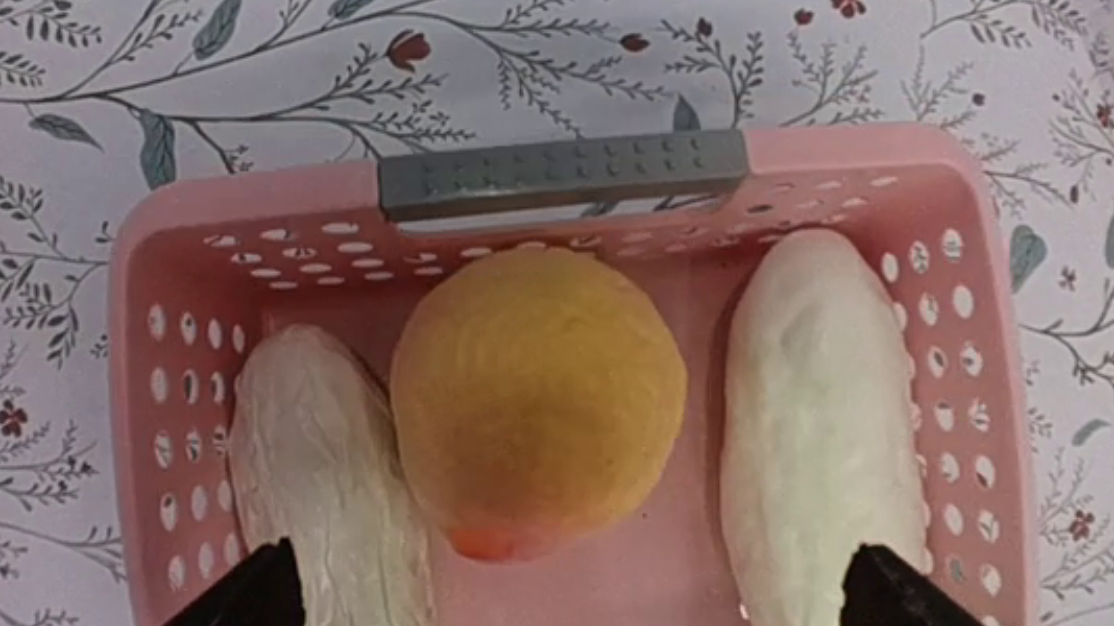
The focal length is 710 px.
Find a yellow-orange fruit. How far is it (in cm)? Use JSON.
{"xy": [537, 372], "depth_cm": 15.1}
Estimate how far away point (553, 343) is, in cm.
15.3
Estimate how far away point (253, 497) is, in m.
0.160
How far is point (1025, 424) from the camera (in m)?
0.142
